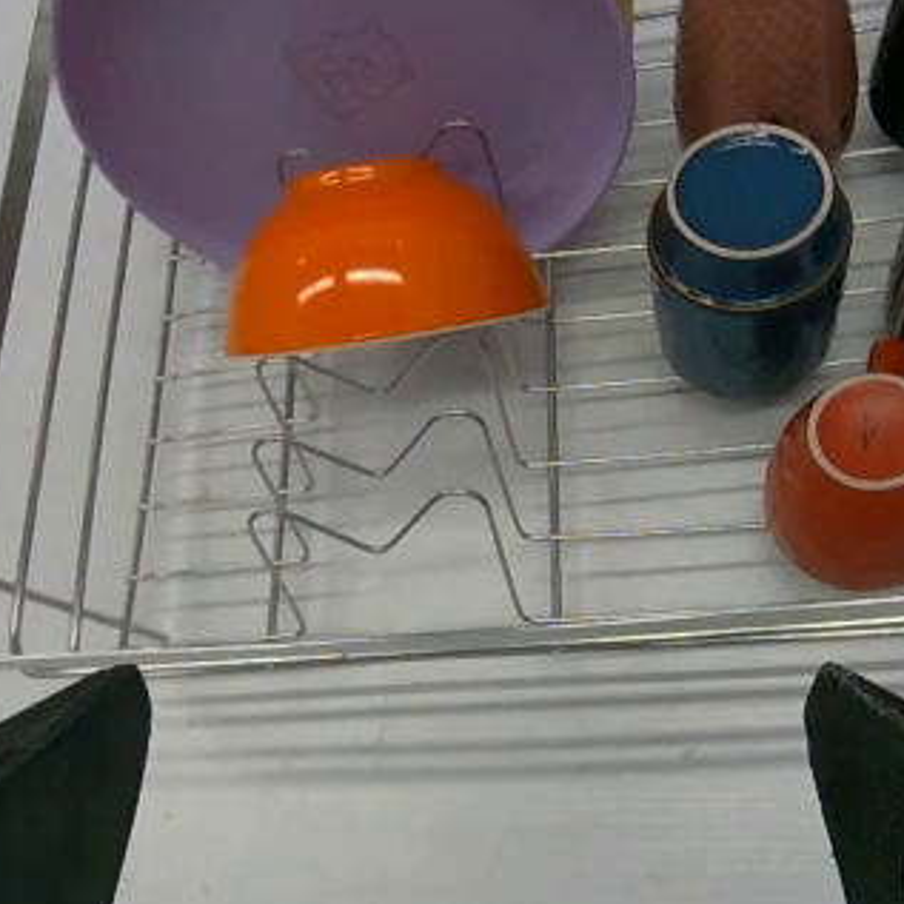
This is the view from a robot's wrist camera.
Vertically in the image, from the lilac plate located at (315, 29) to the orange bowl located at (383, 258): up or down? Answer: down
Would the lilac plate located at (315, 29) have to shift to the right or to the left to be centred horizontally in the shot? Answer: right
